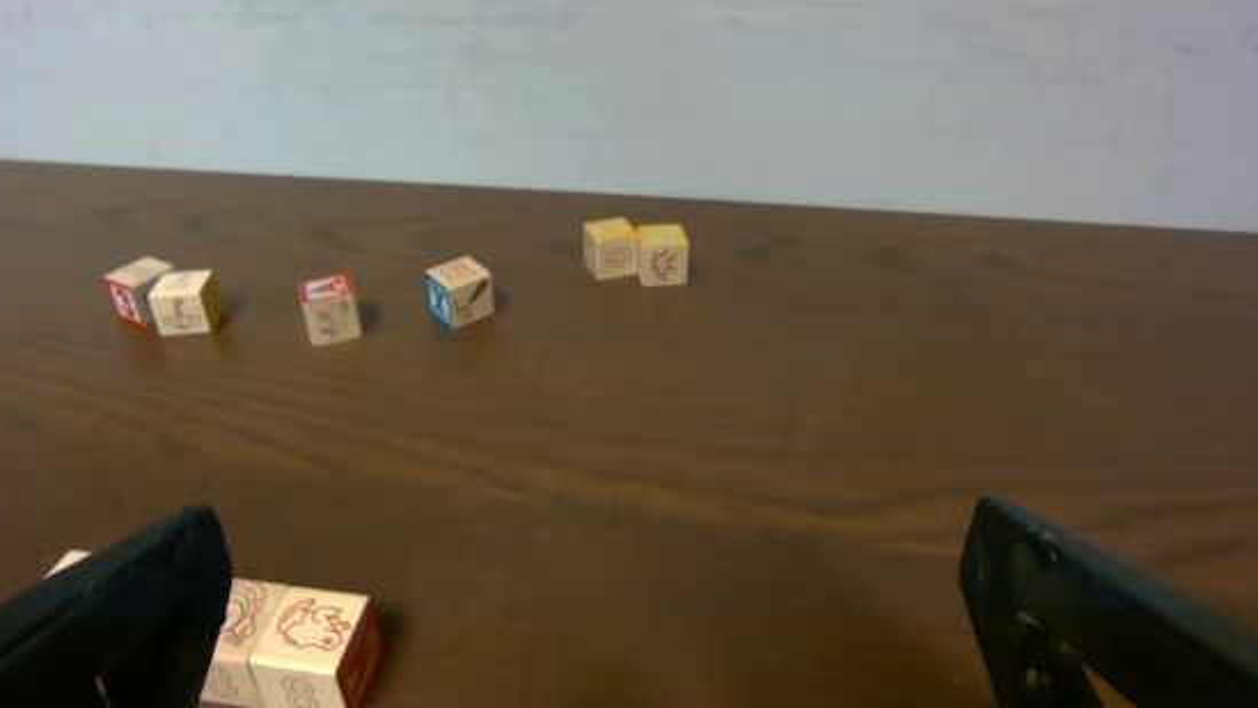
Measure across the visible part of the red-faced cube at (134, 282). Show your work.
Real size ≈ 3.9 cm
Edge pixels: (121, 317), (145, 257)
Size in pixels = √((145 − 121)² + (317 − 257)²) = 65 px
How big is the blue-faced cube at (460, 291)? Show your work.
Real size ≈ 3.8 cm
Edge pixels: (430, 302), (491, 282)
Size in pixels = √((491 − 430)² + (302 − 282)²) = 64 px
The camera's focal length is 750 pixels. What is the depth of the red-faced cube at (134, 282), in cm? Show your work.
Distance from the camera = focal length × real size ÷ size in pixels = 750 × 3.9 ÷ 65 = 45.0 cm
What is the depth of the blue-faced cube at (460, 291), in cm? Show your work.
Distance from the camera = focal length × real size ÷ size in pixels = 750 × 3.8 ÷ 64 = 44.5 cm
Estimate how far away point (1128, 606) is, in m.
0.07
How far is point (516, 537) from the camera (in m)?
0.31
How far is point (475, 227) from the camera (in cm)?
56.5
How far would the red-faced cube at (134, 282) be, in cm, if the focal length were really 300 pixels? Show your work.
Distance from the camera = focal length × real size ÷ size in pixels = 300 × 3.9 ÷ 65 = 18.0 cm
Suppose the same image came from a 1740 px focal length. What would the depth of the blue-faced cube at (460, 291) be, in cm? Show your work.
Distance from the camera = focal length × real size ÷ size in pixels = 1740 × 3.8 ÷ 64 = 103.3 cm
